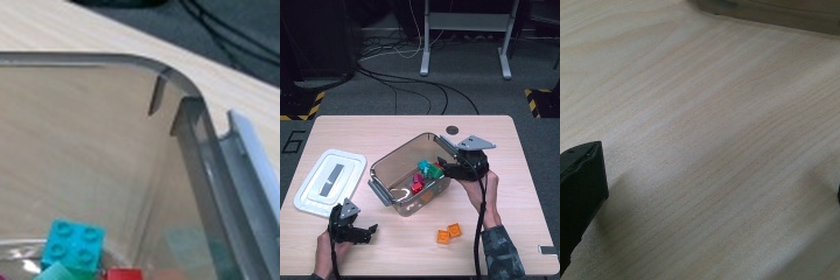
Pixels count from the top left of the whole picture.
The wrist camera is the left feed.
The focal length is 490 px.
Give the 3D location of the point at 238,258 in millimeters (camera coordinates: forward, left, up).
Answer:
(160, -32, -39)

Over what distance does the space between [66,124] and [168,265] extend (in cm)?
8.9

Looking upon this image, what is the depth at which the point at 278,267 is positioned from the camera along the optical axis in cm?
17.0

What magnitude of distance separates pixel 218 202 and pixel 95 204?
0.402 feet

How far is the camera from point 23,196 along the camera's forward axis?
0.913 ft

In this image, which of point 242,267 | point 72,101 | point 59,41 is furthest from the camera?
point 59,41

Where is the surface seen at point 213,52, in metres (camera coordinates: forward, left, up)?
(1.680, -0.242, 0.289)

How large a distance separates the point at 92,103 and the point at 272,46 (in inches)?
63.43

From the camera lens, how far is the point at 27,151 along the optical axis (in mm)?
260

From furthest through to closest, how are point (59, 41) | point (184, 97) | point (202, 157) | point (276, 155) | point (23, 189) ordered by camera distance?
point (59, 41) > point (276, 155) > point (23, 189) > point (184, 97) > point (202, 157)

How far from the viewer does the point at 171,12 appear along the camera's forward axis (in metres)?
1.836

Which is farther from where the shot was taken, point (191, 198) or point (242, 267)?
point (191, 198)

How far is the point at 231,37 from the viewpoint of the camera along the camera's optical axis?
1765 mm

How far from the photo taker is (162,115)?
0.238 meters

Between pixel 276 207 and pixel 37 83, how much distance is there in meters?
0.126

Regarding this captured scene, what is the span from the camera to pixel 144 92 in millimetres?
241

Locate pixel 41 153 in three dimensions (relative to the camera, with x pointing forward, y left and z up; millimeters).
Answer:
(262, 54, -7)

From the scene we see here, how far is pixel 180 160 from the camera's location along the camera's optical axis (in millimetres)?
218

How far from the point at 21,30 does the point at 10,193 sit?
257 mm

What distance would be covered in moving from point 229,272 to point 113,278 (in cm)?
10.5

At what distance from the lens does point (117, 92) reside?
0.802 feet

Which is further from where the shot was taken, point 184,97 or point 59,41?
point 59,41
